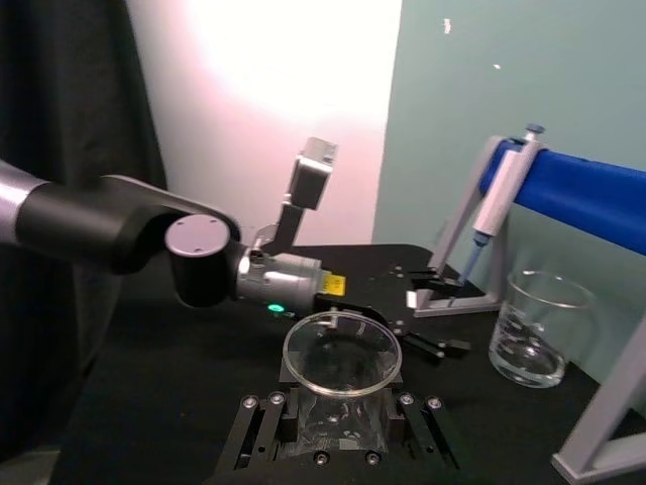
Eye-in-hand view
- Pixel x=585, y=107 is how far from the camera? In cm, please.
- About 50.9 centimeters from the camera.
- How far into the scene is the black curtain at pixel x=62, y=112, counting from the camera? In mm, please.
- Somewhere near 765 millimeters.
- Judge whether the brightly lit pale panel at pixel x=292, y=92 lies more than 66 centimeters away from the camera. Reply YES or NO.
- YES
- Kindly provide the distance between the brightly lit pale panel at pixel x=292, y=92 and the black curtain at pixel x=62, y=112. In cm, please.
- 50.2 centimeters
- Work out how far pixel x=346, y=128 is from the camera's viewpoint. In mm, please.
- It's about 1054 millimeters away.
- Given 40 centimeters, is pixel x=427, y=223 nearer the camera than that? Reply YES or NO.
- NO
